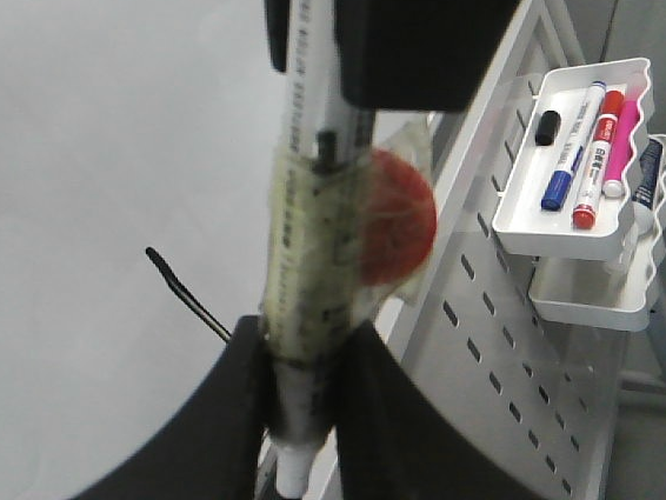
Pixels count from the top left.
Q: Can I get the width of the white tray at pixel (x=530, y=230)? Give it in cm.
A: ~9.3 cm
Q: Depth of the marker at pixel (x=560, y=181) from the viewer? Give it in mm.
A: ~459 mm
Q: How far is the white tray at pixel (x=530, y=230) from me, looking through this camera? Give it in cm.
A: ~44.1 cm
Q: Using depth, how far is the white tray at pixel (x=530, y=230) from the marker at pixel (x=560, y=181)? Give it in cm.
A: ~5.2 cm
